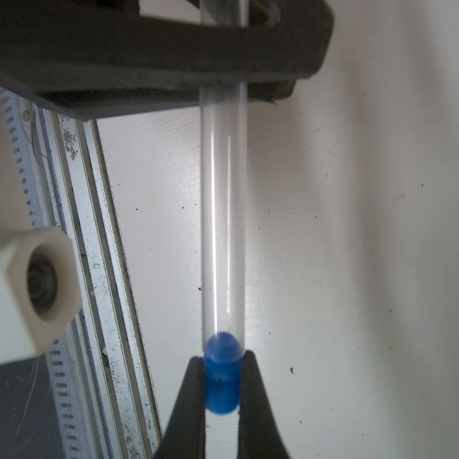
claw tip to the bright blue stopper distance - 1 centimeter
